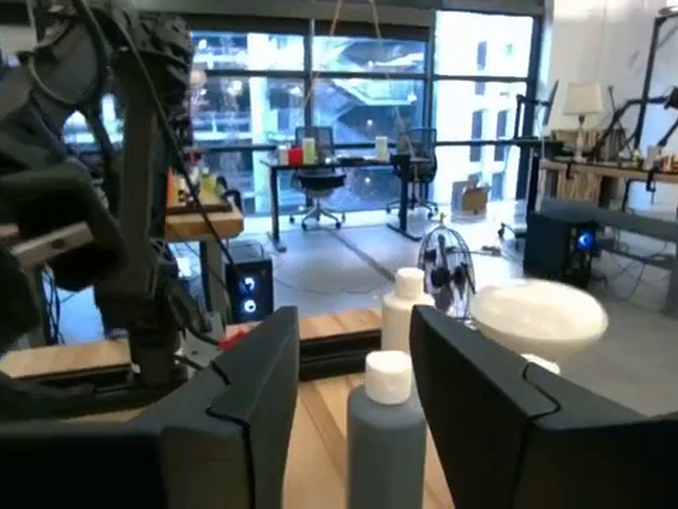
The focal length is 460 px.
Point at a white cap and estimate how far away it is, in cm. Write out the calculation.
Position in the image: (387, 372)
Opposite edges: (389, 351), (389, 403)
Size in pixels = 403 - 351 = 52 px
Real size ≈ 3.0 cm
Distance = focal length · real size / size in pixels = 460 · 3.0 / 52 = 26.5 cm
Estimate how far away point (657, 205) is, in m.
2.998
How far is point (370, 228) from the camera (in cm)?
481.5
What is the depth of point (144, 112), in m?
0.470
